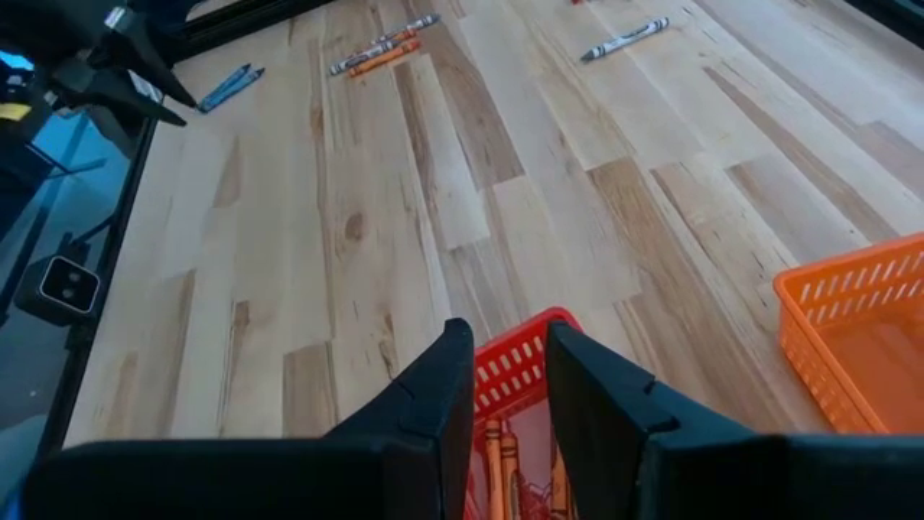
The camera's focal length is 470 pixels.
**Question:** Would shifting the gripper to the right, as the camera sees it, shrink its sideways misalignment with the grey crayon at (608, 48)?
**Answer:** yes

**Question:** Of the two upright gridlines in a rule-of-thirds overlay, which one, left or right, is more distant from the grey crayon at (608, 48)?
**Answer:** left

